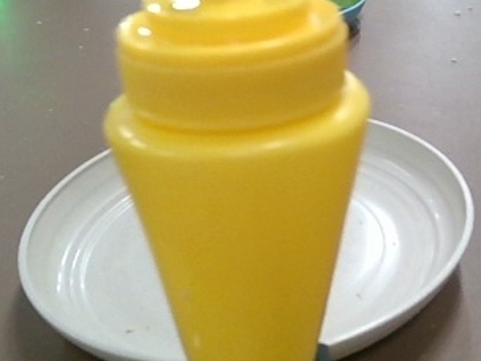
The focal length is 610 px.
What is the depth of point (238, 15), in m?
0.075
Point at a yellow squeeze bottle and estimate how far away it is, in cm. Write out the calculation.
Pixel: (236, 124)
Opposite edges: (111, 145), (350, 192)
Size in pixels = √((350 − 111)² + (192 − 145)²) = 244 px
Actual size ≈ 3.3 cm
Distance from the camera = focal length × actual size / size in pixels = 610 × 3.3 / 244 = 8.2 cm
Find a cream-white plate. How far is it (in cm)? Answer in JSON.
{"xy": [87, 273], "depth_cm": 26.1}
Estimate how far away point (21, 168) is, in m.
0.374
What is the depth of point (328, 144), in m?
0.079
